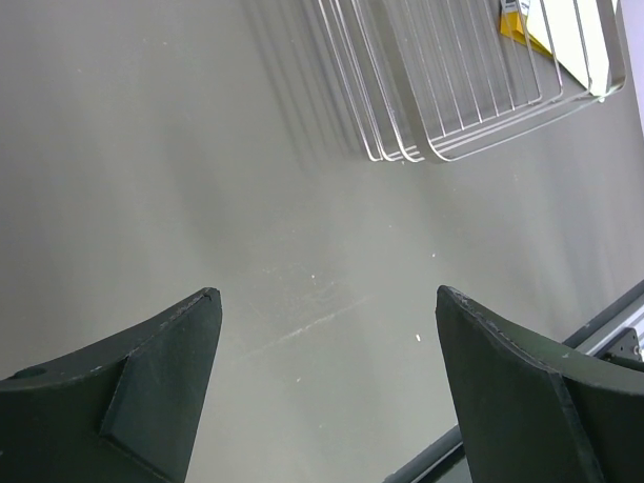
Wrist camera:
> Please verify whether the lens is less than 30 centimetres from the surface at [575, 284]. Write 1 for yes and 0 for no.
0
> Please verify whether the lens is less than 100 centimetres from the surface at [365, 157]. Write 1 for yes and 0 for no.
1
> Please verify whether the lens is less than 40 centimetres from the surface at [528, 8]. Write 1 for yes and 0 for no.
0
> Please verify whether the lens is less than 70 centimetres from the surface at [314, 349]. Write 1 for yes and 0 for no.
1
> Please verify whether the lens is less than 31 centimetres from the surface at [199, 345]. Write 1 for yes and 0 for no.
1
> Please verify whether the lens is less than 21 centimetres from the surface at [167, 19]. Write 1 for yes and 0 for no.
0
